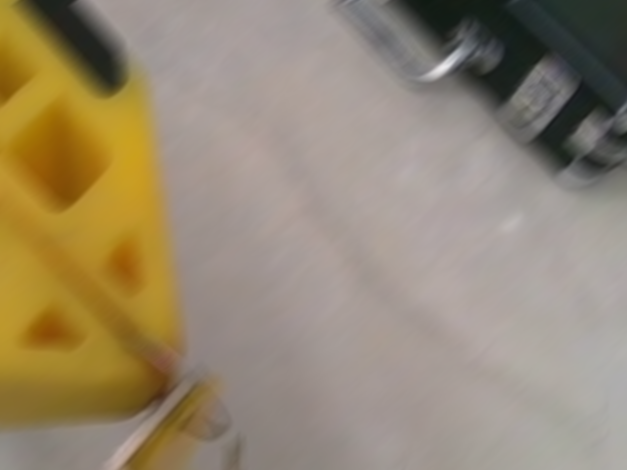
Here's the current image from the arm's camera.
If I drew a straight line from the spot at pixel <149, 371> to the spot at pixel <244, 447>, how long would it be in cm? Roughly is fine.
Around 24cm
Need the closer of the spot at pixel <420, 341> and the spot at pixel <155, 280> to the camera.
The spot at pixel <155, 280>
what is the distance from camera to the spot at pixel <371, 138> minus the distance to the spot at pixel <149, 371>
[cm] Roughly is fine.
Around 37cm
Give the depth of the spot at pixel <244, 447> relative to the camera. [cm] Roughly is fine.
Around 33cm
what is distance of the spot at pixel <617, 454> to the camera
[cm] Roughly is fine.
Around 40cm
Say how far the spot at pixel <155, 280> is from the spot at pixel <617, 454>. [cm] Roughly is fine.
Around 35cm
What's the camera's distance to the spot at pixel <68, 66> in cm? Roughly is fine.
Around 10cm
